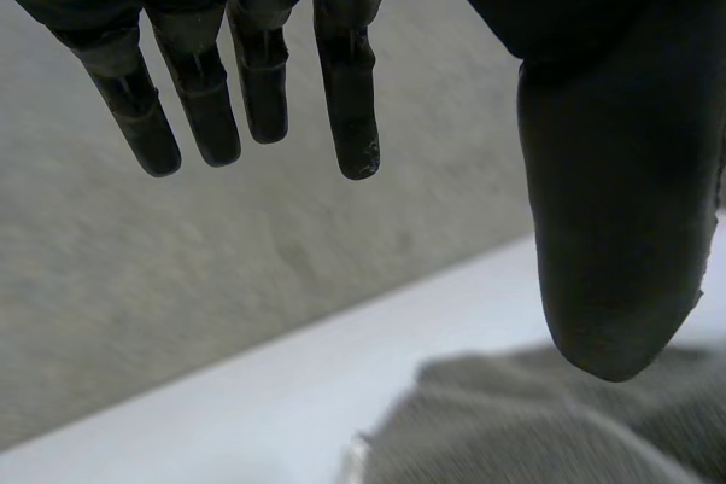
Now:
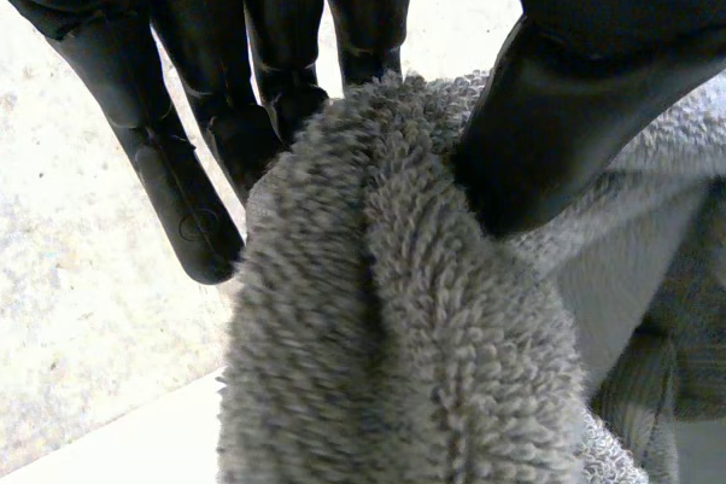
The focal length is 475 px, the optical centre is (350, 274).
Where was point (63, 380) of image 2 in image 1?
[120, 335]
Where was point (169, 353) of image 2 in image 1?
[225, 316]
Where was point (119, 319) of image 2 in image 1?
[178, 277]
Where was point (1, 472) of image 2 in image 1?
[59, 420]
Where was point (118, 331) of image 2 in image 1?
[177, 290]
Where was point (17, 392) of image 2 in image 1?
[77, 343]
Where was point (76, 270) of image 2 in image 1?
[139, 225]
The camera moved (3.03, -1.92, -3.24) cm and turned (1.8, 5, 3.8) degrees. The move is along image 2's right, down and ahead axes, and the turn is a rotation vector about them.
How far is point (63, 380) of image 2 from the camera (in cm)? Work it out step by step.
Same point in image 1: (120, 335)
Lens distortion: small
Corrected for the turn = (120, 335) rotated by (-1.8, -5, -3.8) degrees = (70, 371)
Parallax in y = 371 - 380 = -9 px, too small to triangulate
Estimated depth ≈ 57.6 cm
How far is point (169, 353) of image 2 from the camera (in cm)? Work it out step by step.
Same point in image 1: (225, 316)
Lens distortion: small
Corrected for the turn = (225, 316) rotated by (-1.8, -5, -3.8) degrees = (183, 342)
Parallax in x = 183 - 169 = 14 px
Pixels from centre = 183 - 350 = -167 px
Depth = (focal length * move right - pixels from centre * move ahead) / parallax = (475 * 3.03 - (-167) * (-3.24)) / 14 = (1439.25 - 541.08) / 14 = 898.17 / 14 = 64.2 cm
